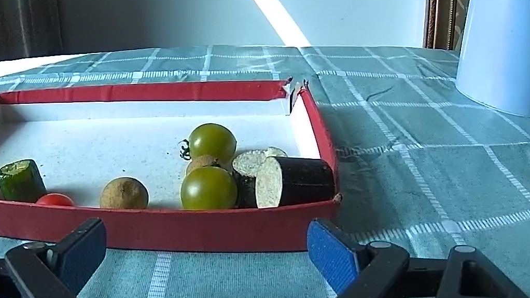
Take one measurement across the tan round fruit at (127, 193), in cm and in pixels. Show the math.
Real span ~ 2.8 cm
Edge pixels: (101, 193), (147, 193)
Span in pixels = 147 - 101 = 46 px
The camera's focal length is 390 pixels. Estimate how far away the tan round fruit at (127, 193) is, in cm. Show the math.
Depth = focal length * real span / span in pixels = 390 * 2.8 / 46 = 23.7 cm
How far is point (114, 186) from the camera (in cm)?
23.0
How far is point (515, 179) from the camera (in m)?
0.241
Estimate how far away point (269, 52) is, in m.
0.608
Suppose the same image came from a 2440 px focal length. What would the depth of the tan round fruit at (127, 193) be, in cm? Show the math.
Depth = focal length * real span / span in pixels = 2440 * 2.8 / 46 = 148.5 cm
